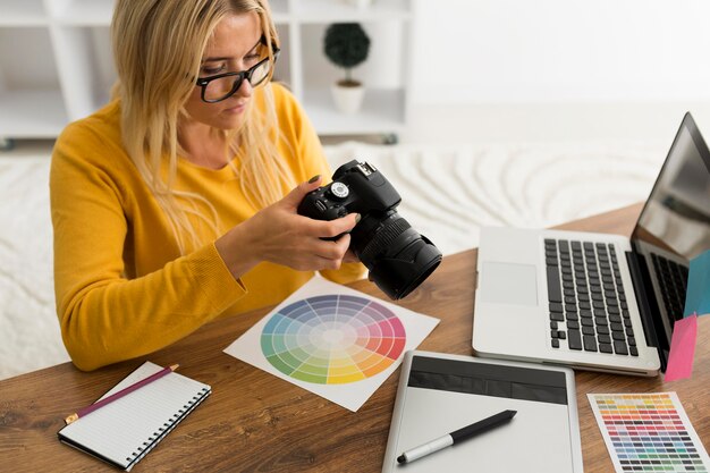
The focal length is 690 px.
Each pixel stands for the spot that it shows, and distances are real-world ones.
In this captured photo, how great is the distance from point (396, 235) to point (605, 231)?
1.70ft

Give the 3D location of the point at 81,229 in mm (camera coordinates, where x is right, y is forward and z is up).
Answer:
(-412, 1036, 10)

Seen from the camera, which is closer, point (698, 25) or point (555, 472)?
point (555, 472)

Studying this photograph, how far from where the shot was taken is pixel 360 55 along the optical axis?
2703mm

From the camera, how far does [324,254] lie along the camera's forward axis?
0.92 m

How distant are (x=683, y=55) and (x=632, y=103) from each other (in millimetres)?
326

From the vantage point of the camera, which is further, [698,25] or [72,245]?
[698,25]

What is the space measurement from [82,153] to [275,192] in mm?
348

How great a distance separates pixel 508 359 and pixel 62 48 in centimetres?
224

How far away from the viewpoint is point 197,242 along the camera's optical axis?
1.19 meters

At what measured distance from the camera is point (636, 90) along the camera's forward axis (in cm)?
325

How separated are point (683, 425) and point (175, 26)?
2.85ft

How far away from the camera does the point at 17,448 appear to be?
2.73 ft

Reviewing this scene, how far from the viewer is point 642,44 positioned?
3.15 meters

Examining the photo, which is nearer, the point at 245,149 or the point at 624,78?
the point at 245,149

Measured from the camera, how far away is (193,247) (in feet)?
3.90

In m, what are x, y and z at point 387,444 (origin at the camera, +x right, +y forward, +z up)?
(0.04, 0.83, -0.25)

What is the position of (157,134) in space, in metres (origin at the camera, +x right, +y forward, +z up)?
(-0.32, 1.11, 0.16)

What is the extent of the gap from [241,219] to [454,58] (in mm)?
2133

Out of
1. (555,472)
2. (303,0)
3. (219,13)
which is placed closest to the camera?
(555,472)

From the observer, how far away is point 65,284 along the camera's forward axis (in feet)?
3.31

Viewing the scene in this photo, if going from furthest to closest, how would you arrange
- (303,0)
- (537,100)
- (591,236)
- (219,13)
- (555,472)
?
(537,100) → (303,0) → (591,236) → (219,13) → (555,472)

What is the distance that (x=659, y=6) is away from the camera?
10.1 ft
